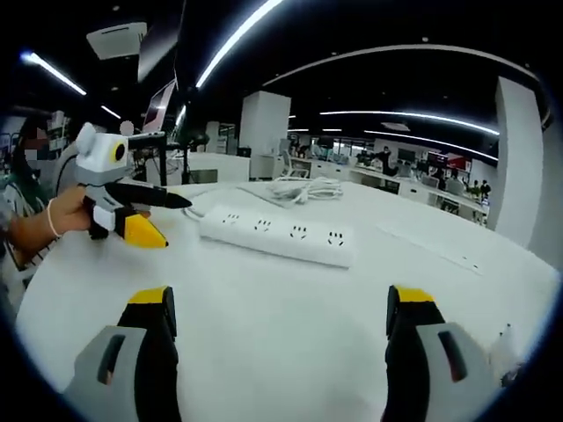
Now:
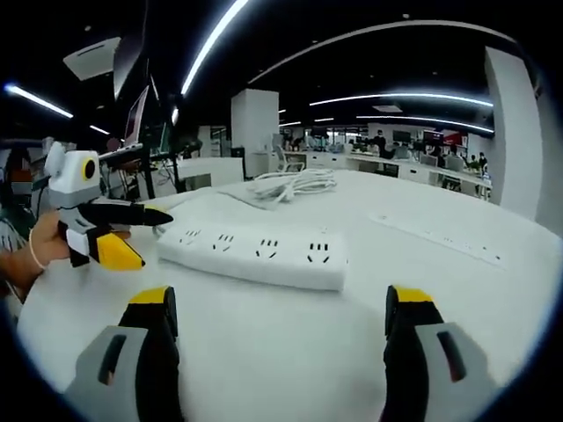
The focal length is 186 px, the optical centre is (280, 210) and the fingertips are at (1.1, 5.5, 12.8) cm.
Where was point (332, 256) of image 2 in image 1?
[345, 242]
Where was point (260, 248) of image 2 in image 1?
[293, 231]
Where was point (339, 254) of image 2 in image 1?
[351, 241]
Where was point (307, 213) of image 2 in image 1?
[319, 214]
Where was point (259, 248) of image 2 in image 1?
[292, 231]
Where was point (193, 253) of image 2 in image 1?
[233, 231]
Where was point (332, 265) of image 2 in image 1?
[345, 247]
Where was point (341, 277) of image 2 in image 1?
[351, 256]
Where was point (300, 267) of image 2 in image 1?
[321, 246]
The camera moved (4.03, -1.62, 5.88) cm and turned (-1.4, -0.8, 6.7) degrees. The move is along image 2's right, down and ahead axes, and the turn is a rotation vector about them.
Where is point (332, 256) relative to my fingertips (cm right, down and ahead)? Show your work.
In image 1: (345, 242)
Lens distortion: small
Without the rotation = (345, 242) rotated by (1.4, 0.8, -6.7) degrees = (351, 230)
Parallax in y = 230 - 256 = -26 px
Pixels from centre = 230 - 210 = 20 px
Depth = (focal length * move down - pixels from centre * move ahead) / parallax = (186 * (-1.62) - 20 * 5.88) / (-26) = (-301.32 - 117.6) / (-26) = -418.92 / (-26) = 16.1 cm
Right of the camera: about 4.7 cm
Down from the camera: about 4.2 cm
Offset = (right, down, depth) - fingertips = (4.7, 4.2, 16.1) - (1.1, 5.5, 12.8) = (3.6, -1.3, 3.3) cm
Between the fingers? no
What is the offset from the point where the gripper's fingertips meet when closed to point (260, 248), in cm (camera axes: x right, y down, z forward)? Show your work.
In image 1: (293, 231)
Lens distortion: small
Without the rotation = (293, 231) rotated by (1.4, 0.8, -6.7) degrees = (298, 225)
Parallax in x = 298 - 260 = 38 px
Pixels from centre = 298 - 280 = 18 px
Depth = (focal length * move right - pixels from centre * move ahead) / parallax = (186 * 4.03 - 18 * 5.88) / 38 = (749.58 - 105.84) / 38 = 643.74 / 38 = 16.9 cm
Right of the camera = (x - centre x) * depth / focal length = (260 - 280) * 16.9 / 186 = -1.8 cm
Down from the camera = (y - centre y) * depth / focal length = (248 - 210) * 16.9 / 186 = 3.5 cm
Offset = (right, down, depth) - fingertips = (-1.8, 3.5, 16.9) - (1.1, 5.5, 12.8) = (-2.9, -2.0, 4.1) cm
Between the fingers? no
